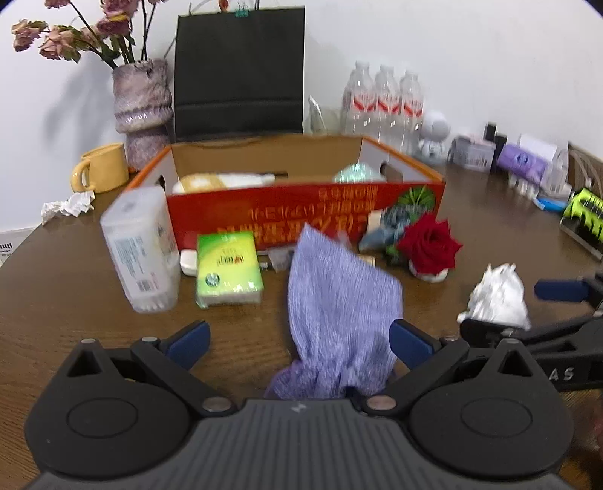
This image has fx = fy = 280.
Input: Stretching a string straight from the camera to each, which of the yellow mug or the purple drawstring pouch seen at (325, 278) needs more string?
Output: the yellow mug
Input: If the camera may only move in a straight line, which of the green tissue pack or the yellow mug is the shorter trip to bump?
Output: the green tissue pack
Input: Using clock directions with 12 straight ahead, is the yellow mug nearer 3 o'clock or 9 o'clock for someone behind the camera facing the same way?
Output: 9 o'clock
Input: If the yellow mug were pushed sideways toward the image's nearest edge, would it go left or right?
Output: left
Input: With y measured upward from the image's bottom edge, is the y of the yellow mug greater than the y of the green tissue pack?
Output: yes
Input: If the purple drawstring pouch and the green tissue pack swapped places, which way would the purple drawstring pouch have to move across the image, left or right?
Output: left
